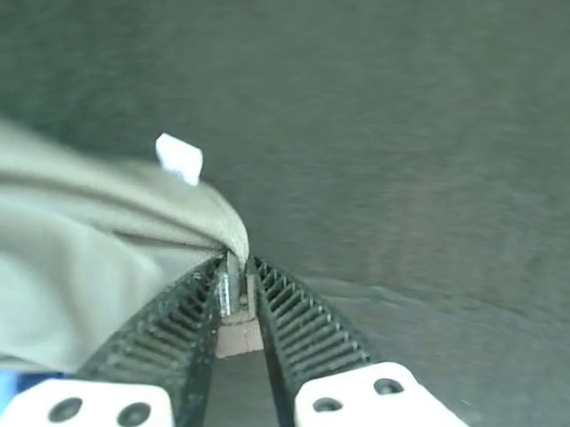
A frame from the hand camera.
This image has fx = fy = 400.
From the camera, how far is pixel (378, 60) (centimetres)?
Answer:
In camera coordinates, pixel (378, 60) has a depth of 14.7 cm.
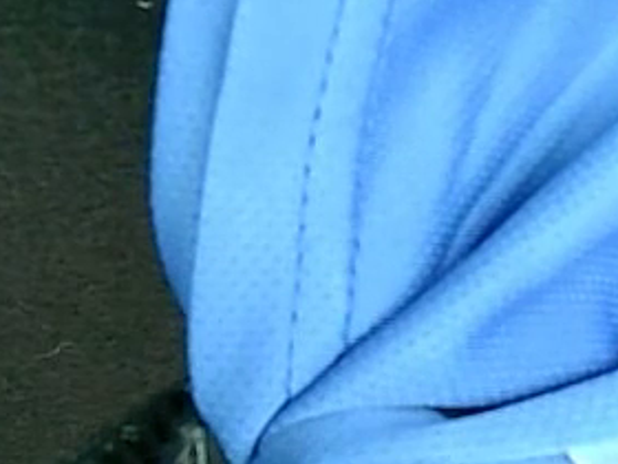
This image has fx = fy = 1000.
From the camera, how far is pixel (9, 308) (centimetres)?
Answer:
In camera coordinates, pixel (9, 308) has a depth of 17.2 cm.
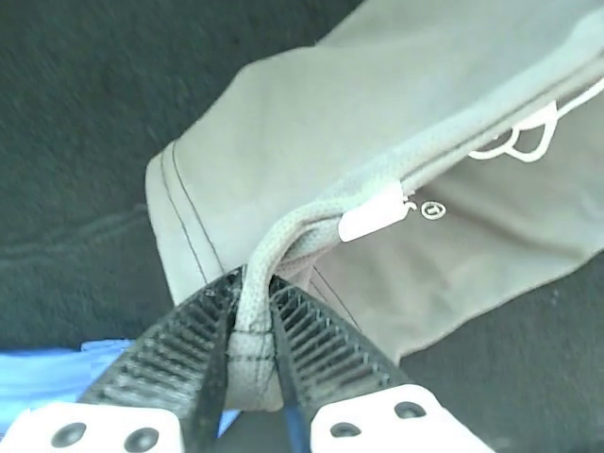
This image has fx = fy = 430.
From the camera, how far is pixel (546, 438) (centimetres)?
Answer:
In camera coordinates, pixel (546, 438) has a depth of 29.0 cm.
